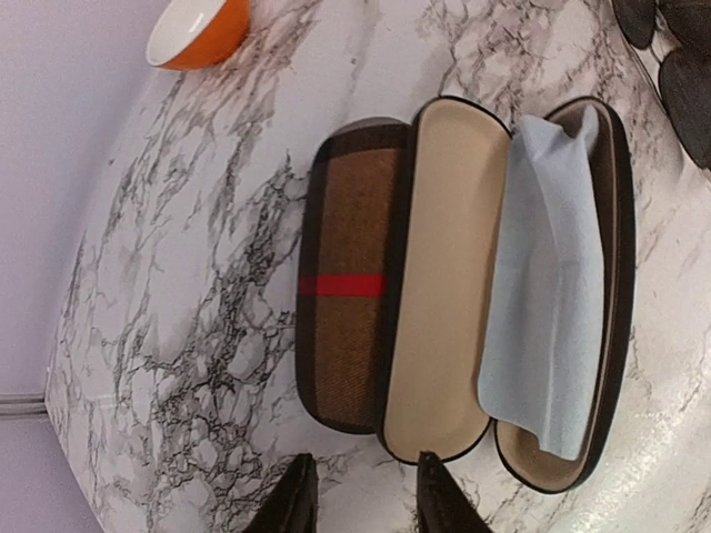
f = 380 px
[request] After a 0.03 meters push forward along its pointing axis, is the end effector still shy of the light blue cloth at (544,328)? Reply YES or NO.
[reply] YES
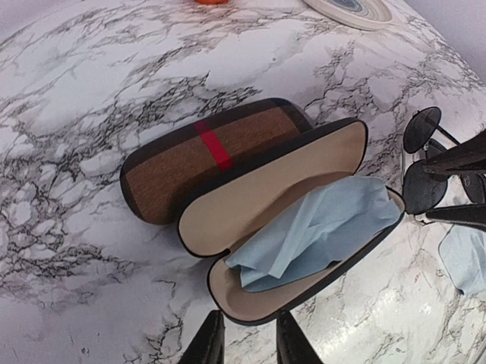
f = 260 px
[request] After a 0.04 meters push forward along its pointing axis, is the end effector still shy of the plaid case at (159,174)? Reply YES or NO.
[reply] YES
